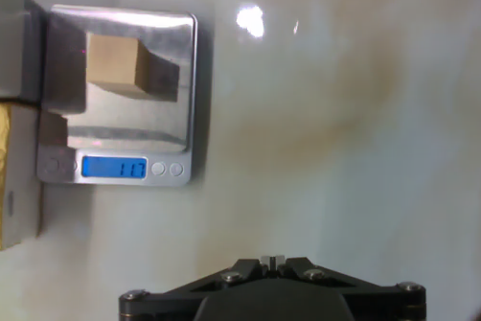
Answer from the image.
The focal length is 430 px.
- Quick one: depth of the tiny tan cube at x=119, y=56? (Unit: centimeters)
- 27.2 centimeters
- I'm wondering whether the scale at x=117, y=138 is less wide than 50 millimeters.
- no
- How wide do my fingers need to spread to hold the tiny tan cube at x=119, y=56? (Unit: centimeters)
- 3.7 centimeters
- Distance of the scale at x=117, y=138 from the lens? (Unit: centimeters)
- 30.4 centimeters
